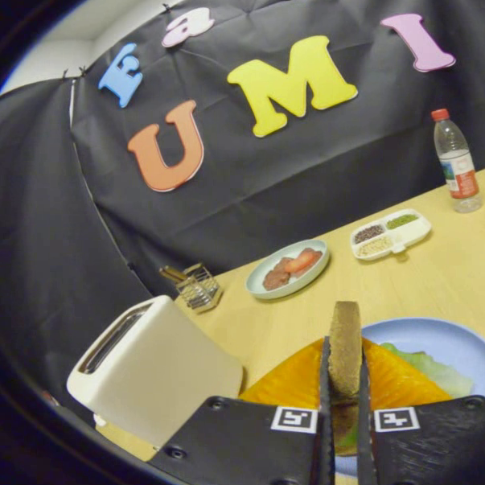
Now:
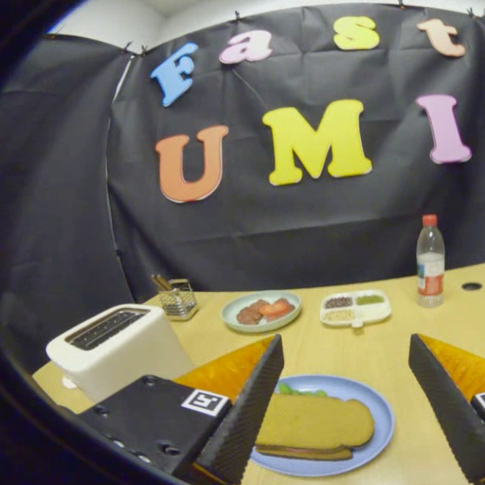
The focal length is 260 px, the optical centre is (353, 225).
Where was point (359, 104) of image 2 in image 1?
[323, 38]
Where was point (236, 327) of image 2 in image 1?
[265, 296]
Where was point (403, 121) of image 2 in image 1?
[374, 43]
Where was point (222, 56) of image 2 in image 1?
[164, 42]
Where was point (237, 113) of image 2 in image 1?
[198, 83]
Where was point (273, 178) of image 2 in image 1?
[258, 131]
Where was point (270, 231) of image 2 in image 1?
[272, 184]
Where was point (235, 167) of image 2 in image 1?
[214, 134]
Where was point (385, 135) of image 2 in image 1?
[361, 59]
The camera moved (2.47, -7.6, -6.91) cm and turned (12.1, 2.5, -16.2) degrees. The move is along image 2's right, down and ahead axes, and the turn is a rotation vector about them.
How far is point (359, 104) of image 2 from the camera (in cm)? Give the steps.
Match in image 1: (323, 38)
Lens distortion: too large to triangulate
Depth: about 83.9 cm
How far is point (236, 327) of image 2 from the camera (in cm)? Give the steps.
Match in image 1: (265, 296)
Lens distortion: too large to triangulate
Depth: about 49.0 cm
